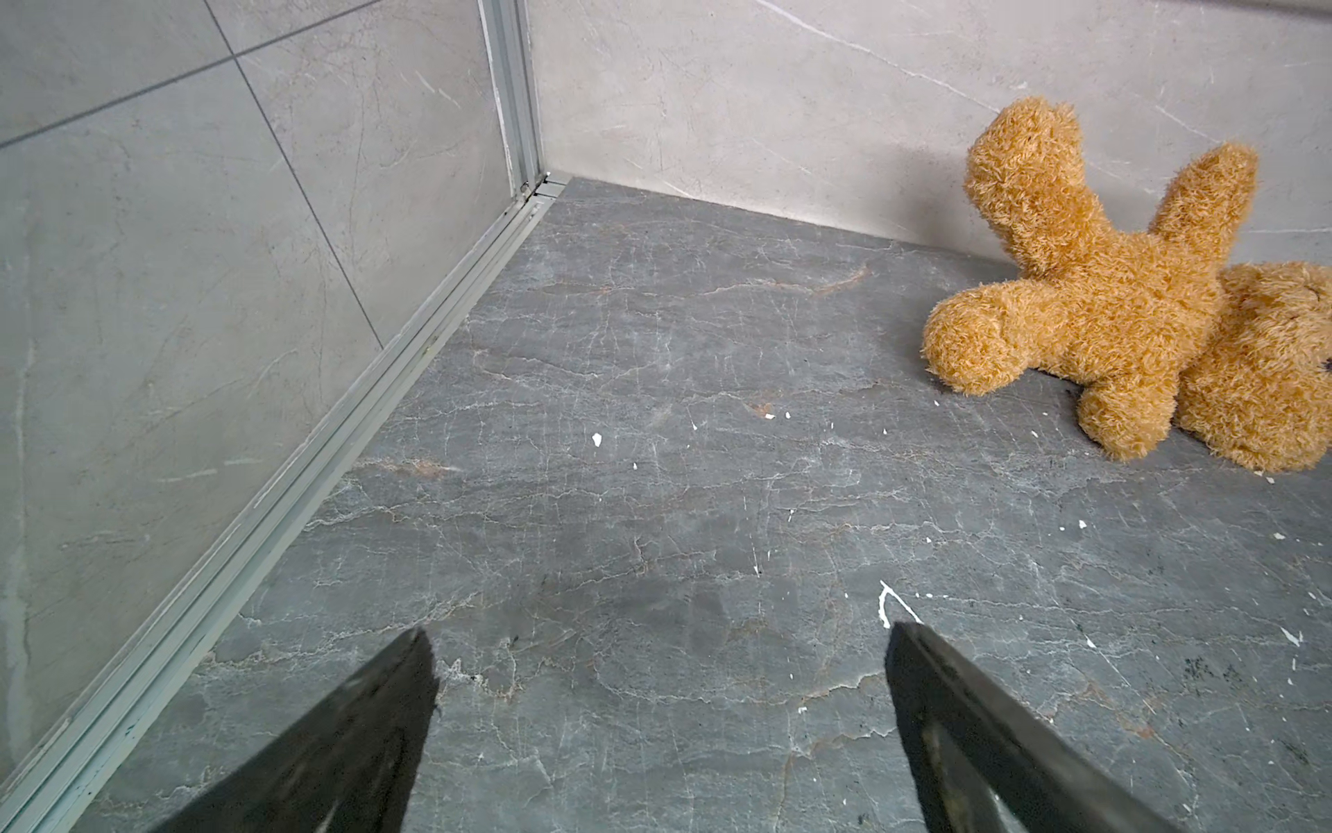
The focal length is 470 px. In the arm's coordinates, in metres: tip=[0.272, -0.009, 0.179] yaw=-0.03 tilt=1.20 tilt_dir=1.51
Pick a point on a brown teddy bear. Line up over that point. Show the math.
Brown teddy bear: at (1107, 314)
Going straight down, the gripper lands at: (644, 765)
Gap right in the image: about 0.332 m
Gap up in the image: about 0.243 m
Image right, in the arm's axes = (cos(yaw), sin(yaw)) = (cos(-0.03), sin(-0.03)) = (1.000, -0.030)
Image up, in the arm's axes = (-sin(yaw), cos(yaw)) = (0.030, 1.000)
Move = gap right * image right + gap up * image up = 0.332 * (1.000, -0.030) + 0.243 * (0.030, 1.000) = (0.339, 0.233) m
New position = tip + move = (0.272, -0.009) + (0.339, 0.233) = (0.611, 0.224) m
Distance to move = sqrt(0.339^2 + 0.233^2) = 0.411 m
Lined up before moving (within 0.02 m)? 0.411 >= 0.02, so no
